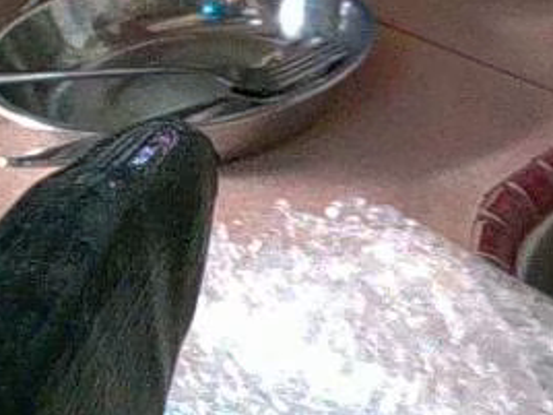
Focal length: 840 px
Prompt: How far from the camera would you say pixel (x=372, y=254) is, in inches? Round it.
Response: 9 in

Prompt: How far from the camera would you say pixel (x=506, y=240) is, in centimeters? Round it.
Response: 29 cm

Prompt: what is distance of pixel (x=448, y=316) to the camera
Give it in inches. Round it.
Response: 8 in

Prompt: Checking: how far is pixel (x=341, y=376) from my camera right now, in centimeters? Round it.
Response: 20 cm

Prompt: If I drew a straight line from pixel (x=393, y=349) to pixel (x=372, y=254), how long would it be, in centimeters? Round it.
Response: 3 cm

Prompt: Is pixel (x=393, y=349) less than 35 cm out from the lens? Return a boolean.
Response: true

